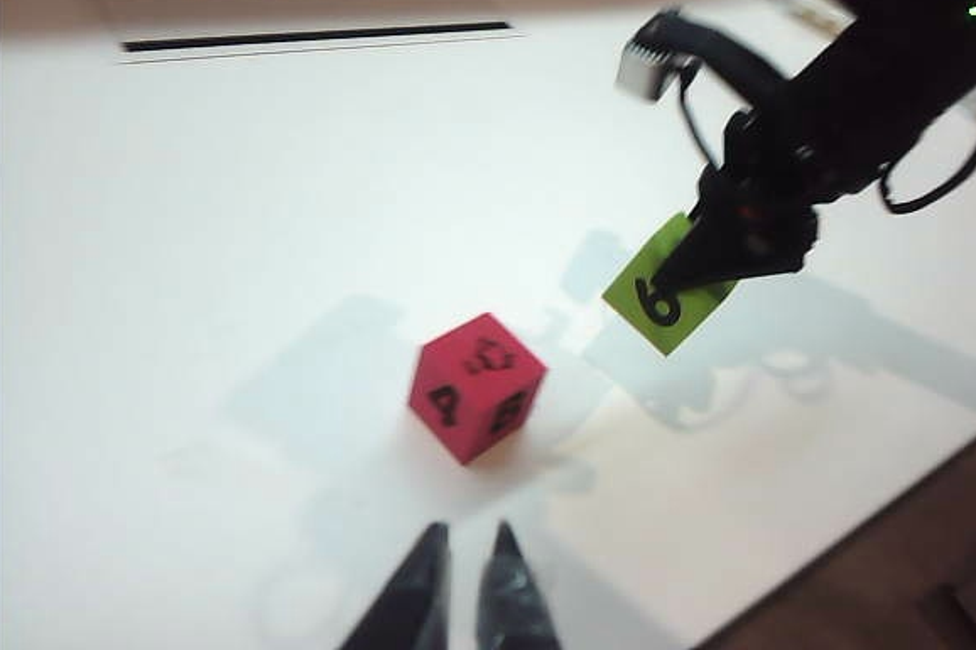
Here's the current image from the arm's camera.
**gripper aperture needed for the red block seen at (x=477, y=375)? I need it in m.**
Approx. 0.069 meters

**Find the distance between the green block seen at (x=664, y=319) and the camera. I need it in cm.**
Approx. 42.5 centimeters

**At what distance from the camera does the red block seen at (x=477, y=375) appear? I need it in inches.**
Approx. 15.7 inches

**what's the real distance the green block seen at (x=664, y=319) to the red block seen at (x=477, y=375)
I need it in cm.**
Approx. 10.9 centimeters

